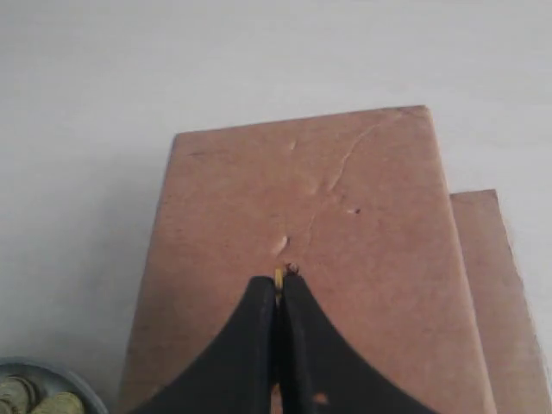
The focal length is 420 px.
Can you tell how far the spot at <173, 310> is from the camera in m? Tell me briefly.

Close to 0.173 m.

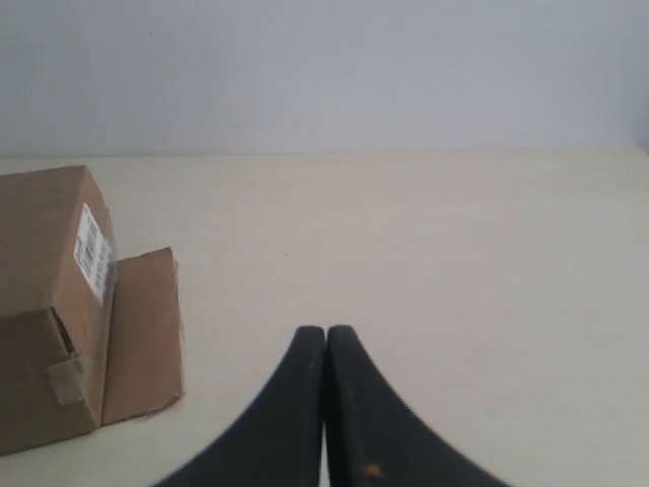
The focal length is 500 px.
Can you tell how far the white label at <94, 251> is from the camera in m? Tell me briefly.

Close to 0.361 m.

